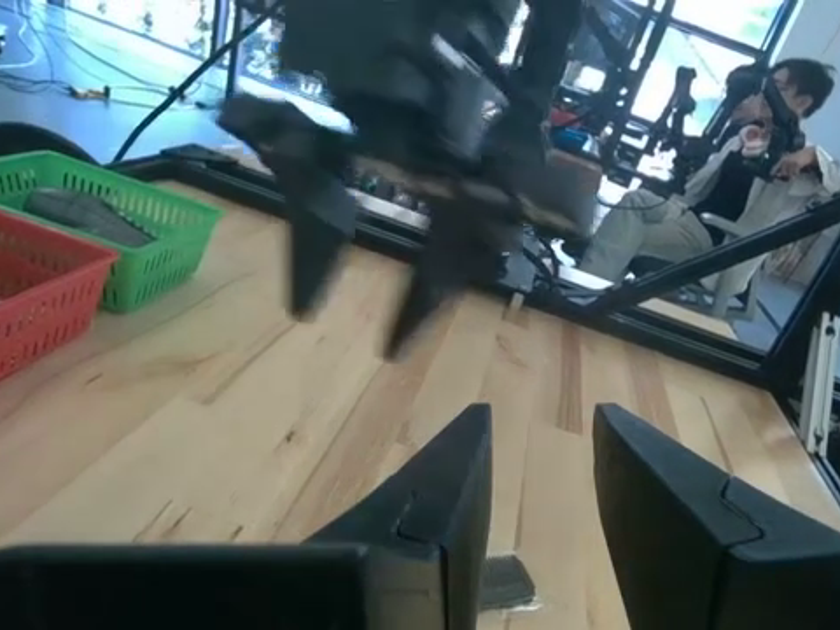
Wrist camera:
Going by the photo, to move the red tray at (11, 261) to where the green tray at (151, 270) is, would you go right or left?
right
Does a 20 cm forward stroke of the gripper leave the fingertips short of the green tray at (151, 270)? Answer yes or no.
yes
